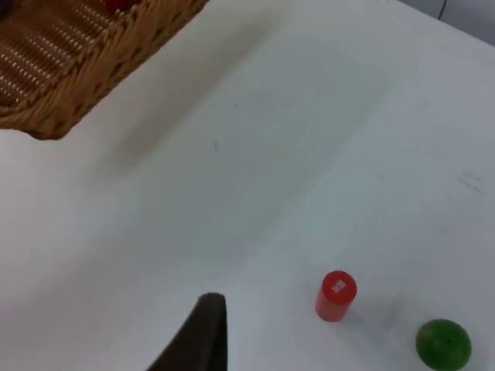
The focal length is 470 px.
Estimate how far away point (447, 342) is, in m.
0.386
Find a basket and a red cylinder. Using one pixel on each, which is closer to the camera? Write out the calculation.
Basket: pixel (67, 52), depth ~ 45.0 cm
Red cylinder: pixel (337, 293), depth ~ 38.9 cm
Comparison: 38.9 < 45.0
Answer: red cylinder
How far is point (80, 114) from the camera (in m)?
0.406
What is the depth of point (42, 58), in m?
0.447
